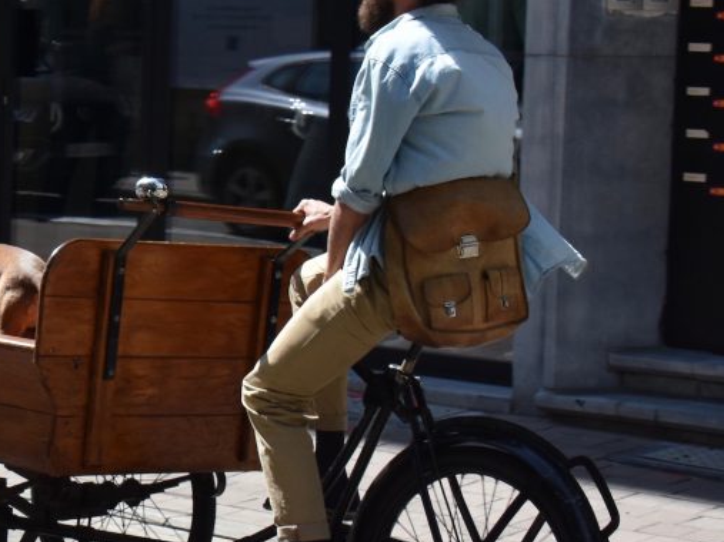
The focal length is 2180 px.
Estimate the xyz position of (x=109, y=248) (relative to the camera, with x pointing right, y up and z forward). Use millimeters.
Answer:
(-677, 60, 5825)

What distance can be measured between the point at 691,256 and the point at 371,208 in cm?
528

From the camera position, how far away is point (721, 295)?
33.9 ft

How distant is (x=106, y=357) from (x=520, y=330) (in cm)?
467

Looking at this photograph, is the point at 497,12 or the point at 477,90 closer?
the point at 477,90

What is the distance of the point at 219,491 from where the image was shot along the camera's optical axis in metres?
6.55

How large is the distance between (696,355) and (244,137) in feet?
9.49

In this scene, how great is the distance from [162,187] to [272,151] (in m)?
6.01

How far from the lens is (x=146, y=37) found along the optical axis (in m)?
12.2

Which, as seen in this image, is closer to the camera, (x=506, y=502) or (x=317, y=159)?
(x=506, y=502)

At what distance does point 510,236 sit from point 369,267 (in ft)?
1.17

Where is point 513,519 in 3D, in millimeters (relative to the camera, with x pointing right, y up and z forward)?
(377, -621, 5445)

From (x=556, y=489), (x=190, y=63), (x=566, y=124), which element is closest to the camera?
(x=556, y=489)

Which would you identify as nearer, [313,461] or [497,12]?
[313,461]

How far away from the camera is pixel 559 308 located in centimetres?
1024

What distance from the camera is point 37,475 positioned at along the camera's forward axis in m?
6.20

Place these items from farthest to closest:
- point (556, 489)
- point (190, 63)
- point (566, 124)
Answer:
1. point (190, 63)
2. point (566, 124)
3. point (556, 489)

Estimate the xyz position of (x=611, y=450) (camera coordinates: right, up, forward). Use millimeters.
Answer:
(1101, -791, 9666)

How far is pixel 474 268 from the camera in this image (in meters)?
5.38

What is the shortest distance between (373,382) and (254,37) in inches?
245

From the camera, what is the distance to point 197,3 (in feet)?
39.5

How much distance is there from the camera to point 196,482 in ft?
21.3

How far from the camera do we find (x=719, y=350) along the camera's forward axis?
10.3 metres
